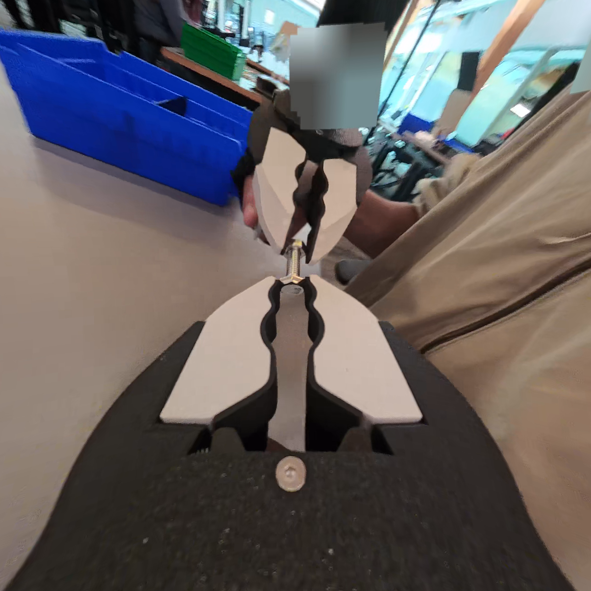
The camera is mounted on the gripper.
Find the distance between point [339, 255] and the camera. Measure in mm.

2021 millimetres

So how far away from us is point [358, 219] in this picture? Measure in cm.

37.4 centimetres

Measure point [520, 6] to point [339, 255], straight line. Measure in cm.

335.0 centimetres

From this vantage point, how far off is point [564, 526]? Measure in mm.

134 millimetres

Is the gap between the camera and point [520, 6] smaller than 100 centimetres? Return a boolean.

false

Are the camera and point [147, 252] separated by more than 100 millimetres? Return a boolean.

true

